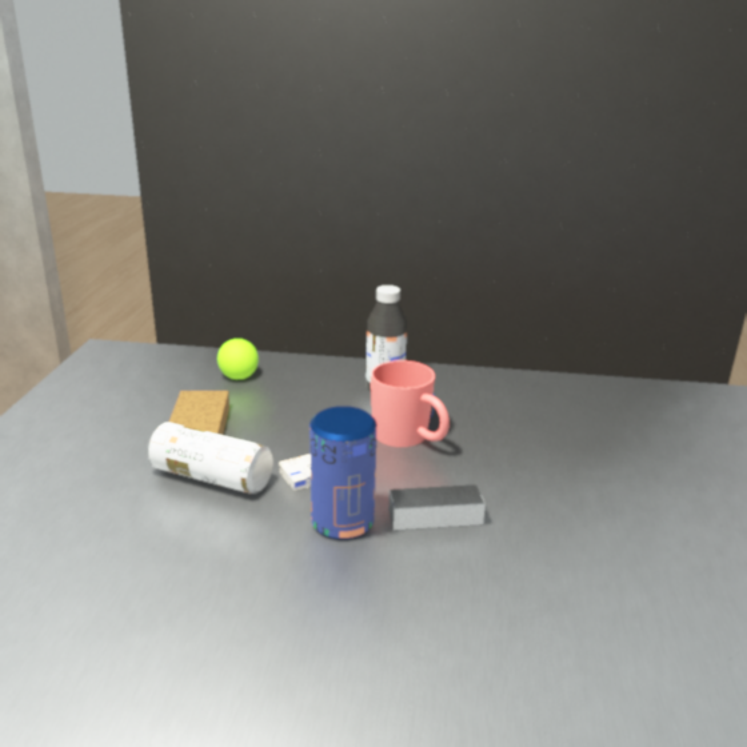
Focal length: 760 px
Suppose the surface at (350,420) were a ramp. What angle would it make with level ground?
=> ~0 degrees.
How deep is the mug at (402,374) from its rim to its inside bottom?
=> ~80 mm.
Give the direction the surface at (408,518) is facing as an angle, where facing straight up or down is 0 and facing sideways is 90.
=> ~90 degrees.
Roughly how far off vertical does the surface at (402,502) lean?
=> ~88 degrees.
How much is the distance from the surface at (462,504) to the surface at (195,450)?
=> ~294 mm.
